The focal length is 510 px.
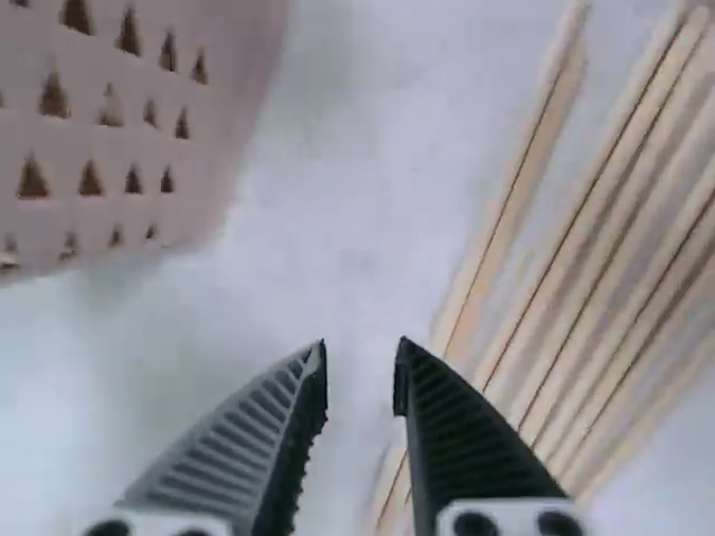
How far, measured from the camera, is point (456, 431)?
0.331 feet

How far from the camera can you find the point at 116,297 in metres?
0.201

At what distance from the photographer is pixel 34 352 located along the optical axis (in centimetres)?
21.5

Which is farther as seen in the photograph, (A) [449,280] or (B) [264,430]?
(A) [449,280]

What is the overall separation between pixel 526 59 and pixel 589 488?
14.4 cm

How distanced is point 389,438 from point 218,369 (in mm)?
72

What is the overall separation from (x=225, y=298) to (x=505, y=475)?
12.9 cm

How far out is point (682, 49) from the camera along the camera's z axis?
5.76 inches

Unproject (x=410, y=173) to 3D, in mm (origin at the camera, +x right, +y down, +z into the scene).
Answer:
(22, -30, 170)

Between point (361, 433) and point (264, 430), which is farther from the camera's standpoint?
point (361, 433)

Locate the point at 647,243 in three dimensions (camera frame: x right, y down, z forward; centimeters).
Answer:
(9.4, -0.6, 15.9)

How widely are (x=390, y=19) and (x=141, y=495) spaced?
146 mm

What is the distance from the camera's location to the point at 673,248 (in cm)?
15.8

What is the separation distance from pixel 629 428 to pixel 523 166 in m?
0.094

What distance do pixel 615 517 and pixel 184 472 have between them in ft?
0.517

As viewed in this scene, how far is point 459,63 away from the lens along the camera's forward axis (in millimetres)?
161

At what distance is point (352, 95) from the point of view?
0.168 meters

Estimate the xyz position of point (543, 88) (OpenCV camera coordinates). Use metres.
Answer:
(0.061, -0.054, 0.158)

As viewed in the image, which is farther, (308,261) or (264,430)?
(308,261)

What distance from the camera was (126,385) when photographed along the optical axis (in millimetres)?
210

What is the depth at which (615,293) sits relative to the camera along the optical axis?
0.538 ft
